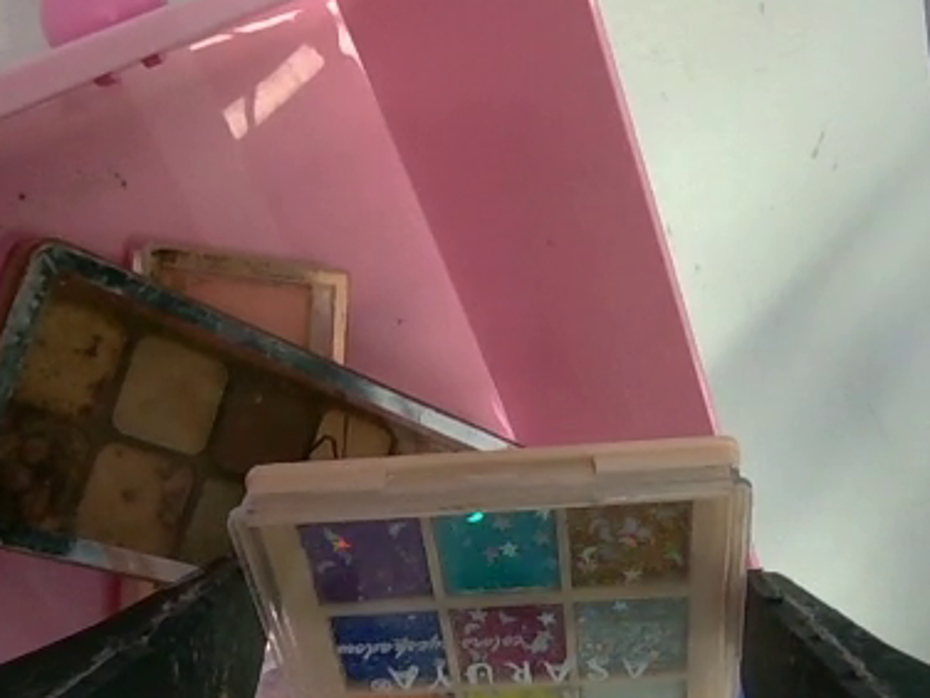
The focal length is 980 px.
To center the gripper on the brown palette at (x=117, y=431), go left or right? Left, judging by the image.
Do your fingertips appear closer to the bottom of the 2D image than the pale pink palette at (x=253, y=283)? Yes.
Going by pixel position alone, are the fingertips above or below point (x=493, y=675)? In the image, the fingertips are above point (x=493, y=675).
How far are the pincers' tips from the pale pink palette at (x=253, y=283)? Roughly 96 millimeters.
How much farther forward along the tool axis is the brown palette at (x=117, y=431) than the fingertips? Close to 35 millimeters.
